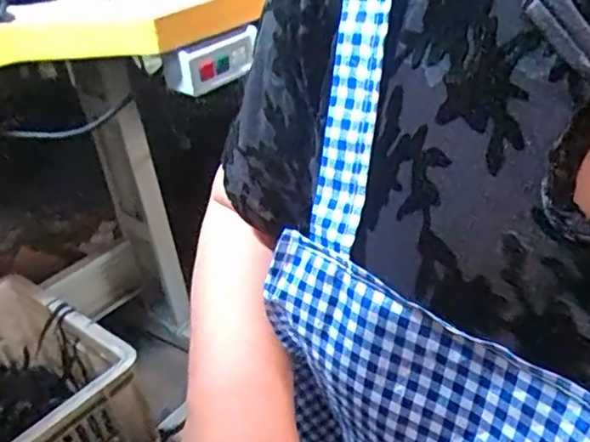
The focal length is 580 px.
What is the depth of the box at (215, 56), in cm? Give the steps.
Opposite edges: (165, 80), (253, 48)
Real span ≈ 10.5 cm
Span in pixels = √((253 - 165)² + (80 - 48)²) = 94 px
Depth = focal length × real span / span in pixels = 580 × 10.5 / 94 = 64.8 cm
